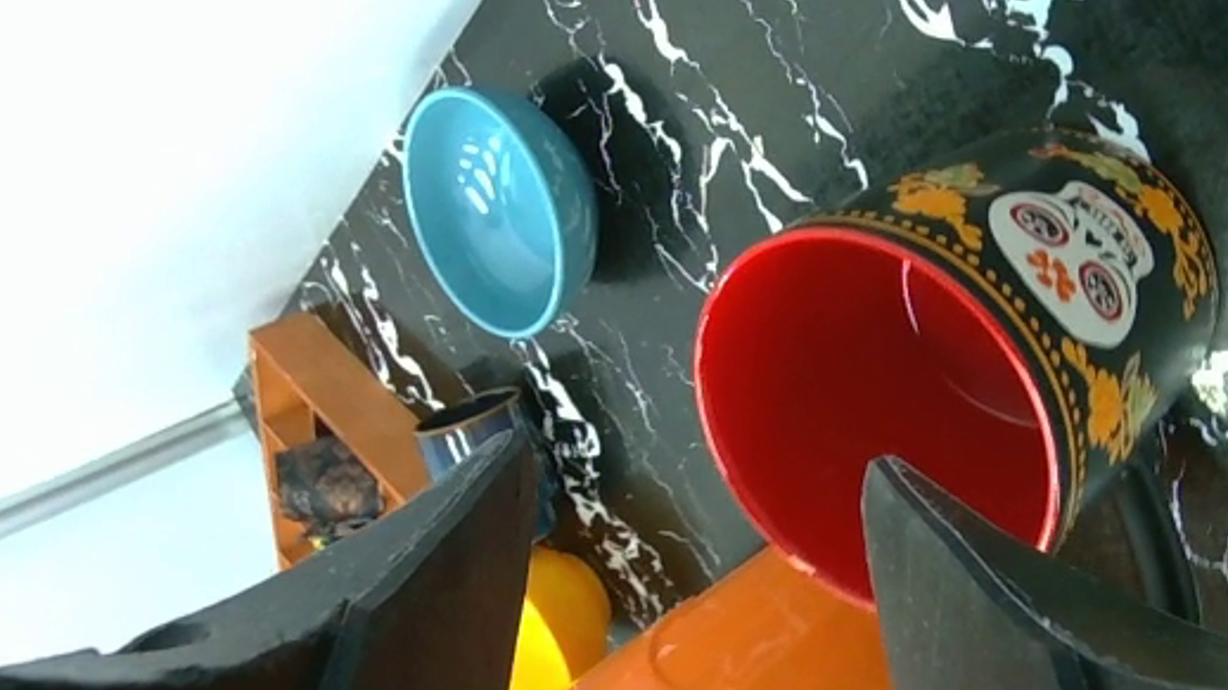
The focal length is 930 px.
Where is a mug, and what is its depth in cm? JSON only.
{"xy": [992, 318], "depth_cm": 18.8}
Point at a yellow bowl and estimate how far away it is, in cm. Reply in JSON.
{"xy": [565, 615], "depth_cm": 52.1}
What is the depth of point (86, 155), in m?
0.378
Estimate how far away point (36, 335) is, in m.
0.523
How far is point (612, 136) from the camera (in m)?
0.409
